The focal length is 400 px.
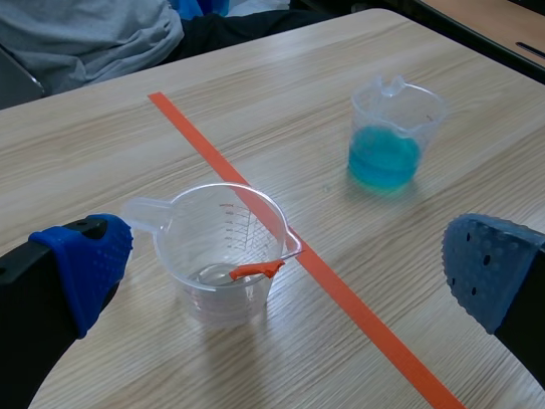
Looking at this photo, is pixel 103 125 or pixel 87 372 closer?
pixel 87 372

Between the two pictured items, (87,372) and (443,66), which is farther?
(443,66)

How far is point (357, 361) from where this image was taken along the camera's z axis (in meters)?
0.308

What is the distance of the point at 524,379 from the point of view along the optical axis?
31.3 cm

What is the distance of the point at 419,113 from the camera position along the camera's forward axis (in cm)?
43.6

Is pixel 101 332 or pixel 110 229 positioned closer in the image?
pixel 110 229

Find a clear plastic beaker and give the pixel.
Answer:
(221, 253)

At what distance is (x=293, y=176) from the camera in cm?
44.4

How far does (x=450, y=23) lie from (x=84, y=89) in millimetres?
683

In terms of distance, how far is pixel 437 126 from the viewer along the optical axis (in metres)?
0.393

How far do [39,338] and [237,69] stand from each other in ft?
1.830

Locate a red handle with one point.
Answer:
[254,268]

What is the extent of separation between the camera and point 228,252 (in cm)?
34.4

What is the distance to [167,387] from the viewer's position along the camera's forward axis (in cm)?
28.0

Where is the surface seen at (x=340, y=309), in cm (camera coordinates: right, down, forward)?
(5.8, 8.9, 33.8)

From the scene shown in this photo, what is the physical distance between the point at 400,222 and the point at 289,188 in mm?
121

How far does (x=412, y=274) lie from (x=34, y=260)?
1.138 ft

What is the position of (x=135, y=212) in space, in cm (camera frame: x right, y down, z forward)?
(-9.9, 0.6, 28.1)

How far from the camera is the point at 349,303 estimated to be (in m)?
0.342
